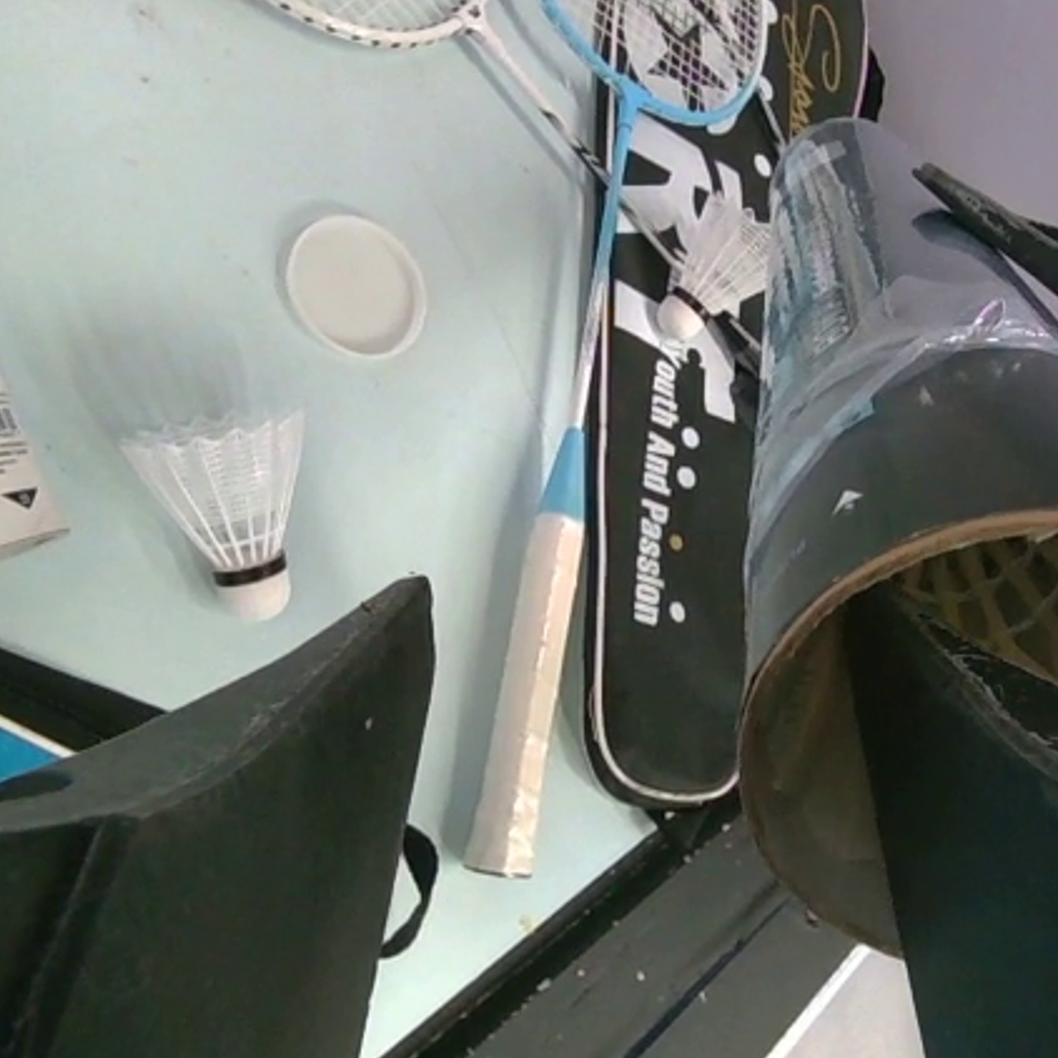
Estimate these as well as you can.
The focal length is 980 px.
- Starting from the middle of the photo, should the arm slide right or left to avoid the white cap near 354,284?
- right
- To get the white shuttlecock more centred, should the arm rotate the camera a bit left?
- yes
- Is the claim 'the white shuttlecock is not on the left side of the photo' correct?
- no
- To move the white cap near 354,284 away from the middle of the image, do I slide it right or left?
- left
